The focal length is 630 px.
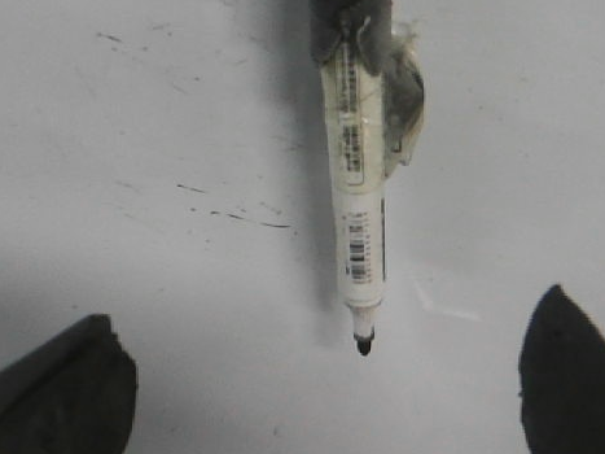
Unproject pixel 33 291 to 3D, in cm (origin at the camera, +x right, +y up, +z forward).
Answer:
(-9.6, -2.3, 23.3)

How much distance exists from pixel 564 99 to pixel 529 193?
31 mm

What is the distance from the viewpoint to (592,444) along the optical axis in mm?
86

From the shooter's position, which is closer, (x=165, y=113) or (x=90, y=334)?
(x=90, y=334)

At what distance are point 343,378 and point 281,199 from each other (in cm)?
7.7

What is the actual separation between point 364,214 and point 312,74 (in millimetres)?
45

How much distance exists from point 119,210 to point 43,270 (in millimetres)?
39

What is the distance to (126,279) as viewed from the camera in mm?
227

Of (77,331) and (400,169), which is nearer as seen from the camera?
(77,331)

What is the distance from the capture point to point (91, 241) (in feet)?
0.725

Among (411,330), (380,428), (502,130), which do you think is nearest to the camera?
(502,130)

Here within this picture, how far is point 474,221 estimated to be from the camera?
8.05 inches

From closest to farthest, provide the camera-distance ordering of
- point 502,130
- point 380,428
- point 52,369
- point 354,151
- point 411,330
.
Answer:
point 52,369, point 354,151, point 502,130, point 411,330, point 380,428

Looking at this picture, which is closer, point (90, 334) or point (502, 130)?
point (90, 334)

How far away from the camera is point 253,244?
8.46 inches

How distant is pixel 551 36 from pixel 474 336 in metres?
0.104

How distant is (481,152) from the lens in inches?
7.61

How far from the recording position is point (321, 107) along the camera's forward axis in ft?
0.623

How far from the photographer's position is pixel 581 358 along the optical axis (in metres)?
0.091

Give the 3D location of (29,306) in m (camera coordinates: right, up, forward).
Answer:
(-0.099, -0.029, 0.237)

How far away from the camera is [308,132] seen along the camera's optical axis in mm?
194

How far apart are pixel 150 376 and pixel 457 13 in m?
0.171

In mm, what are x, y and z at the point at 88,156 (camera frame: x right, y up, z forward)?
(-68, 23, 206)
